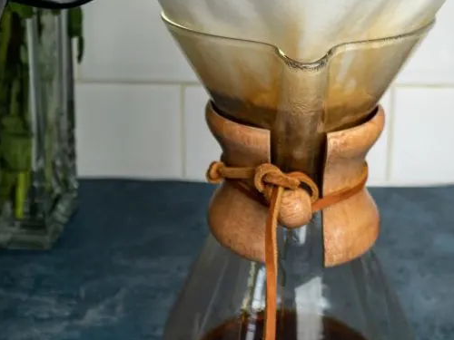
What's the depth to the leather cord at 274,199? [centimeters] 57
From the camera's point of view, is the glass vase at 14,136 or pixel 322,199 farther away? glass vase at 14,136
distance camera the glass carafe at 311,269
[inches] 24
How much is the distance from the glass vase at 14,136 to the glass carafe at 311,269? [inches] 10
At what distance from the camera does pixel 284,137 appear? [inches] 23
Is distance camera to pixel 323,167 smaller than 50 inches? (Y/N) Y
